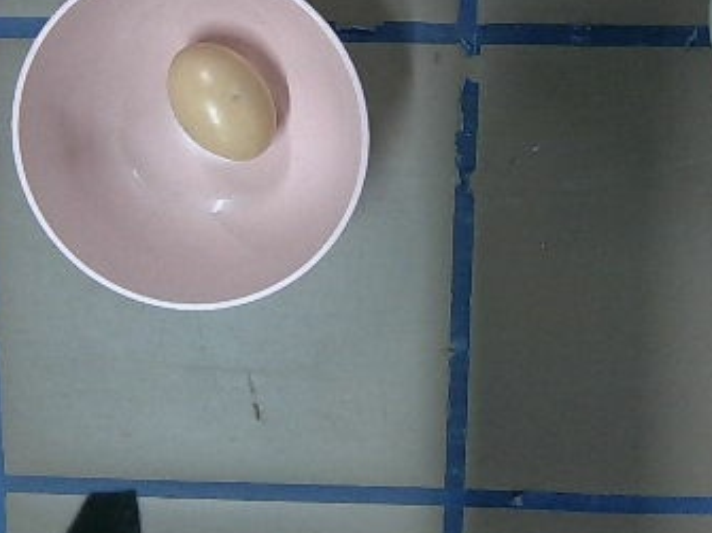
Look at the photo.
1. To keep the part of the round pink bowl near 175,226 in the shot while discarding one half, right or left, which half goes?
right
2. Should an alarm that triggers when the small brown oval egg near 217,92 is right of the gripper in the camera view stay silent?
yes
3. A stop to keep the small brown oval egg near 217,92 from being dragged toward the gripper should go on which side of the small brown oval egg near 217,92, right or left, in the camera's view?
right
